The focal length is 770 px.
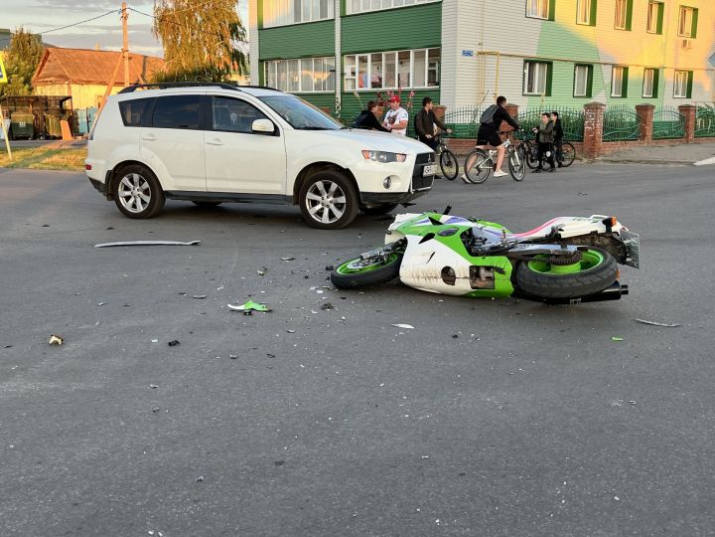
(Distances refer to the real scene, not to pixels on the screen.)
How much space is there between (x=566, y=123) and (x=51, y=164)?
56.6 ft

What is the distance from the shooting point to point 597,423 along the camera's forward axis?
154 inches

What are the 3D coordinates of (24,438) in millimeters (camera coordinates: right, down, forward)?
(-1638, 832, 3773)

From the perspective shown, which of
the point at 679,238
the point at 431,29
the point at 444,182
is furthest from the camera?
the point at 431,29

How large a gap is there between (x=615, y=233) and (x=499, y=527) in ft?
12.3

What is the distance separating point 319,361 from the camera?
494 cm

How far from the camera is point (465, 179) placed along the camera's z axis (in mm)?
17188

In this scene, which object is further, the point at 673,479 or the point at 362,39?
the point at 362,39

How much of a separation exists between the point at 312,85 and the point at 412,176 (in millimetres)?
26257

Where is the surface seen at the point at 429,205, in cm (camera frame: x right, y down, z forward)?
(122, -107, 1305)

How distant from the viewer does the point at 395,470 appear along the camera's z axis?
135 inches

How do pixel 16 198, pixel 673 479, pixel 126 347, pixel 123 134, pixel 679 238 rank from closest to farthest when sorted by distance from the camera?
pixel 673 479 < pixel 126 347 < pixel 679 238 < pixel 123 134 < pixel 16 198

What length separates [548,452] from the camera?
3.58m

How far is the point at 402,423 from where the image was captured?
3.95 metres

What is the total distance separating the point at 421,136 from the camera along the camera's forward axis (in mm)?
18344

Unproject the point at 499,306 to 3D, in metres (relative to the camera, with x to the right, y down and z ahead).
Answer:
(1.16, 0.31, 6.29)

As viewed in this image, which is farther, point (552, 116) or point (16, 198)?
point (552, 116)

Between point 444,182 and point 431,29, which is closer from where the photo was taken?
point 444,182

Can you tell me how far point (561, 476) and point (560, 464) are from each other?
0.12 metres

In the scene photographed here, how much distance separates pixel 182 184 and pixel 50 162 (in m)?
15.8

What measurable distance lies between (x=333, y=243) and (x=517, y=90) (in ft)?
77.0

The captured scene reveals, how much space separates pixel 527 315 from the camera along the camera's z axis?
6.00 m

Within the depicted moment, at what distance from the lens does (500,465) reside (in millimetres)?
3447
